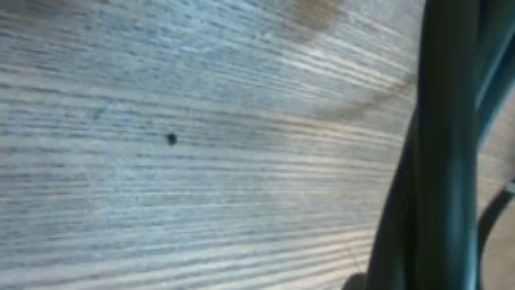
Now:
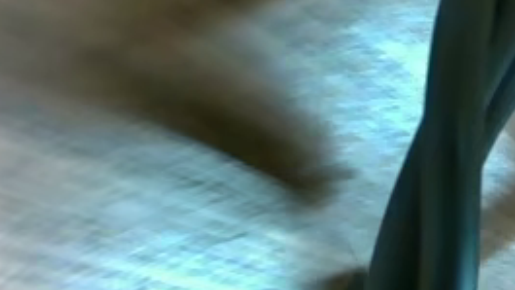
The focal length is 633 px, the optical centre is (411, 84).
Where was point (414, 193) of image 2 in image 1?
on the gripper
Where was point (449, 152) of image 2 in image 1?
on the gripper
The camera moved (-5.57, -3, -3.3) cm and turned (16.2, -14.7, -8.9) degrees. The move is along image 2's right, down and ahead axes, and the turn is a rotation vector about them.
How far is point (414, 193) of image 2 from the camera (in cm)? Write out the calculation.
Same point in image 1: it moves with the camera, so can't triangulate
Depth ≈ 7.1 cm
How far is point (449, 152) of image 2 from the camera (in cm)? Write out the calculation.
Same point in image 1: it moves with the camera, so can't triangulate
Depth ≈ 6.9 cm
